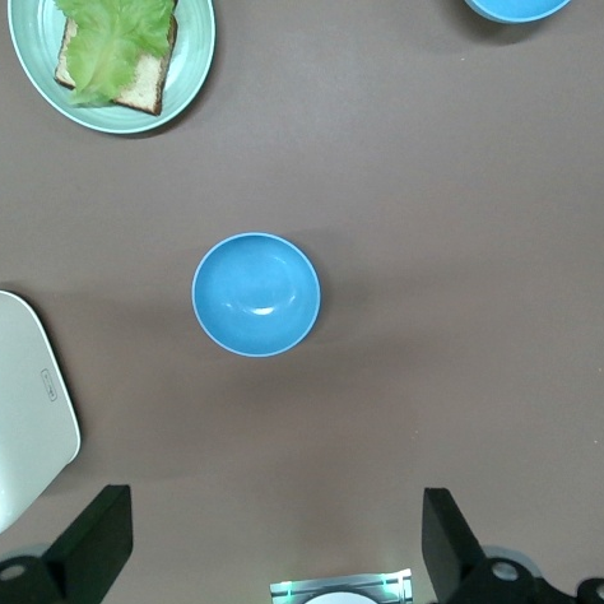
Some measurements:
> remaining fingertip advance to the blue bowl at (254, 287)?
0.400 meters
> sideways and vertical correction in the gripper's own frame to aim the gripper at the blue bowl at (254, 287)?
Left 0.055 meters, up 0.054 meters
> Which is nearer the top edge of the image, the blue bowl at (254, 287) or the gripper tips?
The blue bowl at (254, 287)
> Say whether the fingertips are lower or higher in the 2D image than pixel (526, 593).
Higher
